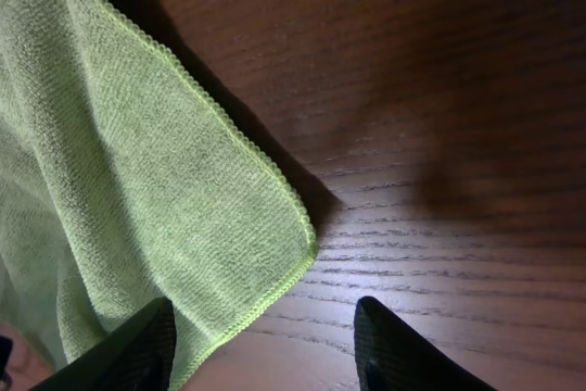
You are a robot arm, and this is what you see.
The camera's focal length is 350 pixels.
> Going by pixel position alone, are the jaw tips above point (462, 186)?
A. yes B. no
B
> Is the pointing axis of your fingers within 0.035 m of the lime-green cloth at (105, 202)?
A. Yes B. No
B
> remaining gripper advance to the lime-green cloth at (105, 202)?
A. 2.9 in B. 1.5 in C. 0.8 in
A
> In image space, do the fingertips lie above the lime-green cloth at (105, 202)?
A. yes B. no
B
